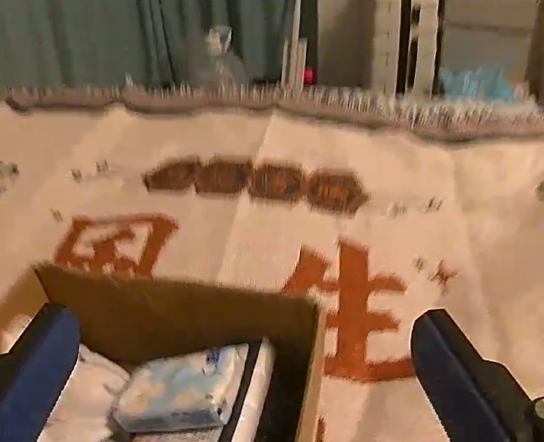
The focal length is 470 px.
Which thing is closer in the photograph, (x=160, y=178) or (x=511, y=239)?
(x=511, y=239)

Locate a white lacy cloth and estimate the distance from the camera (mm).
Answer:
(66, 438), 254 mm

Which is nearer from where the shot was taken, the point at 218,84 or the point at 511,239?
the point at 511,239

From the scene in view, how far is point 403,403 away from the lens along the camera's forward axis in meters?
0.333

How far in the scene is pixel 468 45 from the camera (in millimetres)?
1673

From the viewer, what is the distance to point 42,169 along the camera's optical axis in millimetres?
572

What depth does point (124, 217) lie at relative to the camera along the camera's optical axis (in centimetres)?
50.7

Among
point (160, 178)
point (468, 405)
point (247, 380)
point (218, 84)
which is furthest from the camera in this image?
point (218, 84)

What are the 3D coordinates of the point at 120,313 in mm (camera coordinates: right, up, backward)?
(-111, -69, -328)

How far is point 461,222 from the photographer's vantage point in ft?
1.554

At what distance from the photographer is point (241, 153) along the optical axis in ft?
1.895

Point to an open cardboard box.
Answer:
[292,438]

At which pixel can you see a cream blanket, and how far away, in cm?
(496, 219), 45.5 cm

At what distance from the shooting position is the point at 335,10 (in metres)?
2.011

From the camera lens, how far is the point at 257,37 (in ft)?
7.164

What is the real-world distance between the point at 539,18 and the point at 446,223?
190.8cm

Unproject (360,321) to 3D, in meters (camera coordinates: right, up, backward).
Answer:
(0.078, -0.089, -0.403)

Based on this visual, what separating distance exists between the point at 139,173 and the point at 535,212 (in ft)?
1.523

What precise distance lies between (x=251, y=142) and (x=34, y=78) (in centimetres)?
123.9

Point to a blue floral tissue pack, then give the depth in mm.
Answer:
(191, 389), 254 mm

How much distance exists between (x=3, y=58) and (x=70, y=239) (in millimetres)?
1153
